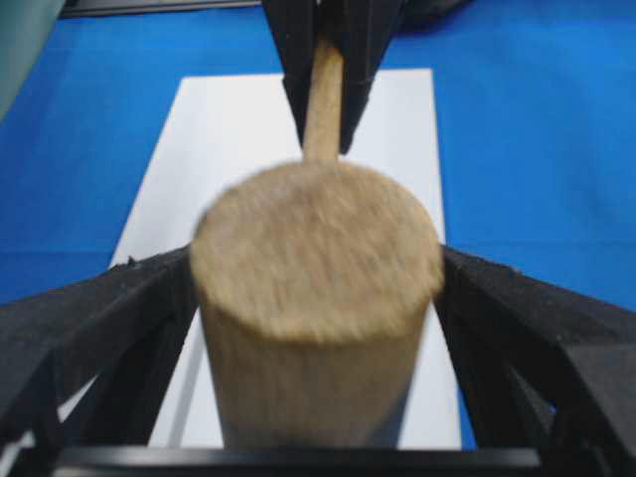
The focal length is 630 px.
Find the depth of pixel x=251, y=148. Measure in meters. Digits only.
0.494

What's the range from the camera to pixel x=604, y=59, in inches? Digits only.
21.1

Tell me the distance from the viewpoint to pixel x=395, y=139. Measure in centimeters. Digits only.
48.5

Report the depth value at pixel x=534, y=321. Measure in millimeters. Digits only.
103

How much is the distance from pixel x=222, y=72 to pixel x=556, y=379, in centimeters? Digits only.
52.7

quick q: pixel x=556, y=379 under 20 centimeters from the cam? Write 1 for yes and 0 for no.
1

